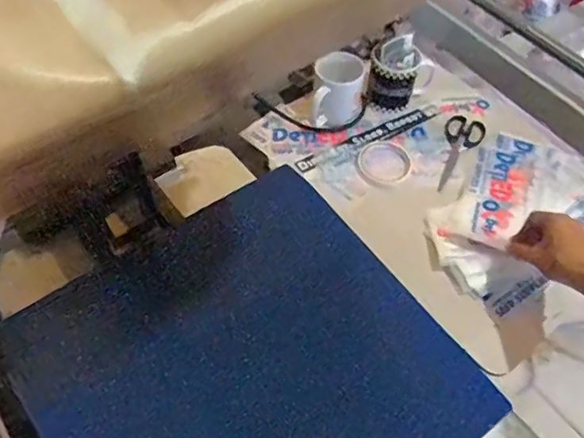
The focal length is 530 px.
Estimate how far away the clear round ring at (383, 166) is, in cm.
84.6
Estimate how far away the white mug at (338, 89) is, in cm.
87.2
